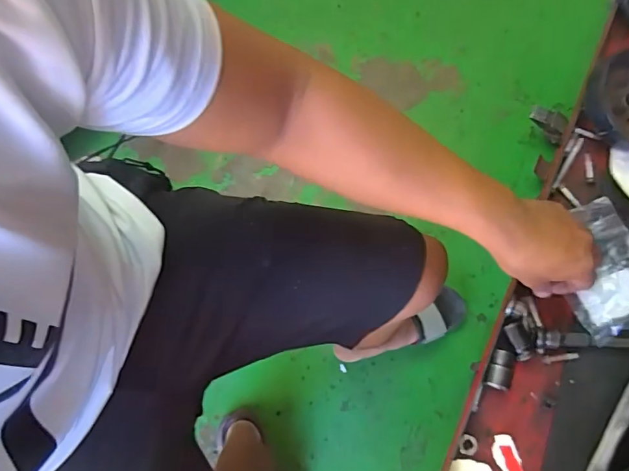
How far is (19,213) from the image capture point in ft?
0.750

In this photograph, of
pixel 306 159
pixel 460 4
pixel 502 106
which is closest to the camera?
pixel 306 159

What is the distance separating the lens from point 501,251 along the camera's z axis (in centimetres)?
40.1

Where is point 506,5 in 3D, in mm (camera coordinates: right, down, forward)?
(551, -653, 1238)

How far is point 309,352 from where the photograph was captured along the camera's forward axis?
968 millimetres

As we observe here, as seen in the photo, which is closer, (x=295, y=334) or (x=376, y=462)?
(x=295, y=334)

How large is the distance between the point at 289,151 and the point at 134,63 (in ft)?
0.520

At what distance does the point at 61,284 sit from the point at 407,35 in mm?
1221

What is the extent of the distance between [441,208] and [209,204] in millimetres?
256

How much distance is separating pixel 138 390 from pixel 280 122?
28.4cm

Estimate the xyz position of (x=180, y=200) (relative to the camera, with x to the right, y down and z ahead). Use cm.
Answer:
(-14.2, -3.8, 51.4)

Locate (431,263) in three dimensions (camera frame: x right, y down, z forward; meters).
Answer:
(0.136, 0.033, 0.502)

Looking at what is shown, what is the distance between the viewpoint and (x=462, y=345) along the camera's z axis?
94.1 centimetres

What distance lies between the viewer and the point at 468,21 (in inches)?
48.91

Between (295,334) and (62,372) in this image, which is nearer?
(62,372)

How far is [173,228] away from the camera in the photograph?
0.475 metres

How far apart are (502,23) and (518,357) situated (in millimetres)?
1107

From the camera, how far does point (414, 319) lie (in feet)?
2.922

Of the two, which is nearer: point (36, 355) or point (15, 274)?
point (15, 274)

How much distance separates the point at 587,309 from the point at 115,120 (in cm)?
48.3

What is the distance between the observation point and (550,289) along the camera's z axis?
45.6 centimetres

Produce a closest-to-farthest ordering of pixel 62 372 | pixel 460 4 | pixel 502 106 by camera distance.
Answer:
pixel 62 372, pixel 502 106, pixel 460 4

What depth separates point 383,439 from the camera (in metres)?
0.905
